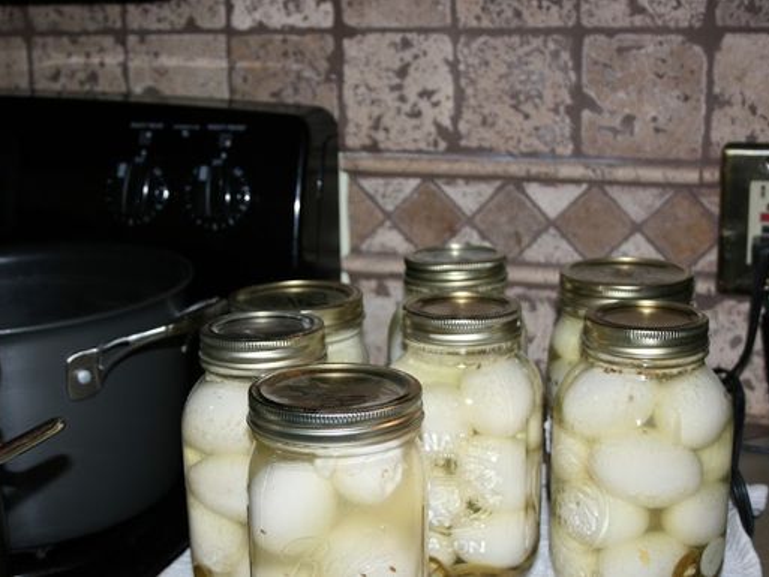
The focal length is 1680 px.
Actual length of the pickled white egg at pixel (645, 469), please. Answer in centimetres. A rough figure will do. Estimated 6 cm.
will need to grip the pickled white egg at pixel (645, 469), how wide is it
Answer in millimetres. Approximately 42 mm.
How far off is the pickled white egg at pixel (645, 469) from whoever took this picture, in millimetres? I'd say 948 mm.
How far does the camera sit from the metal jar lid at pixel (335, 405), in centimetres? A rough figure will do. Looks like 86 cm.
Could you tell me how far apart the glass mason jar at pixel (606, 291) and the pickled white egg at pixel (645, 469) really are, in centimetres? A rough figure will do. approx 15 cm
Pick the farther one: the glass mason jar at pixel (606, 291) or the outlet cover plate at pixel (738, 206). The outlet cover plate is more distant.
